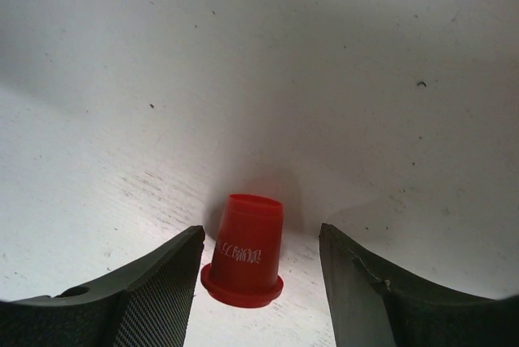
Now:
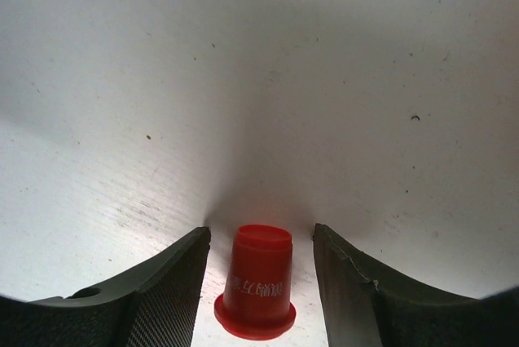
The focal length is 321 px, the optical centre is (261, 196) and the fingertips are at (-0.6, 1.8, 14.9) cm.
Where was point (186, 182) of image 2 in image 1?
[188, 152]
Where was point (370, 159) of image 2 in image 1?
[373, 129]
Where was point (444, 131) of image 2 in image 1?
[453, 98]
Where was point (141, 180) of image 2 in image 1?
[145, 149]
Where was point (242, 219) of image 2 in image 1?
[242, 192]
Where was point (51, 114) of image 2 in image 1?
[63, 84]
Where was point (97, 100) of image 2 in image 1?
[104, 69]
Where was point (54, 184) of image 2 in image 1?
[65, 152]
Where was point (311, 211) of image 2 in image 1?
[311, 186]
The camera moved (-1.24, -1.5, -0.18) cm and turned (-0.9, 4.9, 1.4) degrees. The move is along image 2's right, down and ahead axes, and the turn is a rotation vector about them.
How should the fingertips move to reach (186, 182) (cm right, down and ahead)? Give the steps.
Same point in image 1: (188, 152)
Lens distortion: small
Without the rotation = (188, 152) rotated by (0.9, -4.9, -1.4) degrees = (157, 148)
Shift in y = 148 - 182 = -34 px
Pixels from centre = 148 - 196 = -48 px
Depth = (focal length * move down - pixels from centre * move ahead) / shift = (321 * (-1.5) - (-48) * (-0.18)) / (-34) = (-481.5 - 8.64) / (-34) = -490.14 / (-34) = 14.4 cm
Right of the camera = (x - centre x) * depth / focal length = (186 - 261) * 14.4 / 321 = -3.4 cm
Down from the camera = (y - centre y) * depth / focal length = (182 - 196) * 14.4 / 321 = -0.6 cm
From the fingertips = (right, down, depth) - fingertips = (-3.4, -0.6, 14.4) - (-0.6, 1.8, 14.9) = (-2.8, -2.4, -0.5) cm
If I closed now, would that point be between the fingertips? no
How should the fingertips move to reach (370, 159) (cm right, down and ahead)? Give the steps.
Same point in image 1: (373, 129)
Lens distortion: small
Without the rotation = (373, 129) rotated by (0.9, -4.9, -1.4) degrees = (342, 123)
Shift in y = 123 - 159 = -36 px
Pixels from centre = 123 - 196 = -73 px
Depth = (focal length * move down - pixels from centre * move ahead) / shift = (321 * (-1.5) - (-73) * (-0.18)) / (-36) = (-481.5 - 13.14) / (-36) = -494.64 / (-36) = 13.7 cm
Right of the camera = (x - centre x) * depth / focal length = (370 - 261) * 13.7 / 321 = 4.7 cm
Down from the camera = (y - centre y) * depth / focal length = (159 - 196) * 13.7 / 321 = -1.6 cm
From the fingertips = (right, down, depth) - fingertips = (4.7, -1.6, 13.7) - (-0.6, 1.8, 14.9) = (5.3, -3.4, -1.2) cm
If I closed now, would that point be between the fingertips? no
